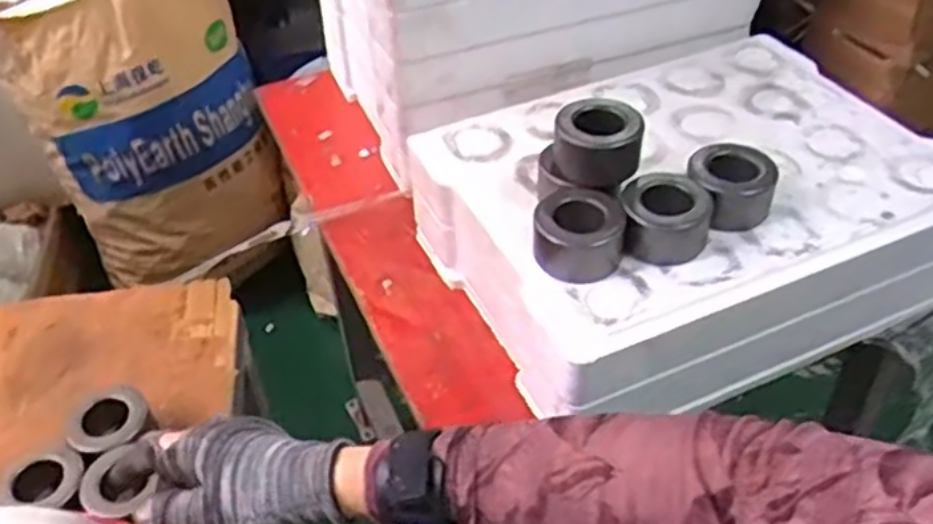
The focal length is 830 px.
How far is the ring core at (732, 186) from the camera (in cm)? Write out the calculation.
Endpoints: (686, 174), (778, 175)
Actual size ≈ 6.7 cm
Size in pixels = √((778 - 686)² + (175 - 174)²) = 92 px
Distance from the camera = focal length × actual size / size in pixels = 830 × 6.7 / 92 = 60.4 cm
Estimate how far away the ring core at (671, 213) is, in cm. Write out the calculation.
Endpoints: (620, 202), (713, 202)
Actual size ≈ 6.5 cm
Size in pixels = 713 - 620 = 93 px
Distance from the camera = focal length × actual size / size in pixels = 830 × 6.5 / 93 = 58.0 cm
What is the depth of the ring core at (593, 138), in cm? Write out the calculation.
Endpoints: (552, 144), (642, 143)
Actual size ≈ 6.4 cm
Size in pixels = √((642 - 552)² + (144 - 143)²) = 90 px
Distance from the camera = focal length × actual size / size in pixels = 830 × 6.4 / 90 = 59.0 cm
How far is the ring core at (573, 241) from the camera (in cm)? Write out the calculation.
Endpoints: (579, 188), (579, 283)
Actual size ≈ 6.6 cm
Size in pixels = 283 - 188 = 95 px
Distance from the camera = focal length × actual size / size in pixels = 830 × 6.6 / 95 = 57.7 cm
